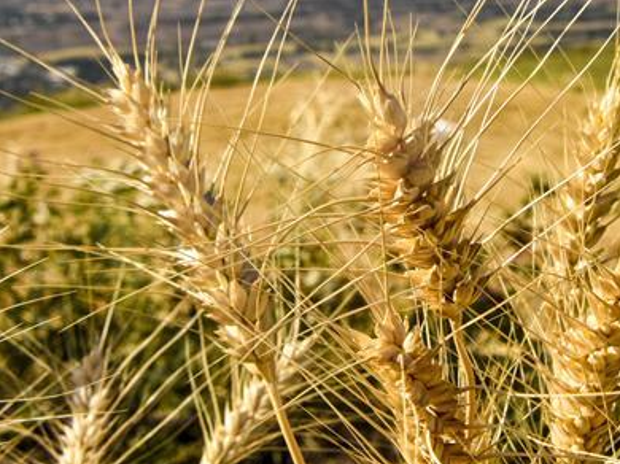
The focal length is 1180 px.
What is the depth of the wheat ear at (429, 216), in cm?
33.1
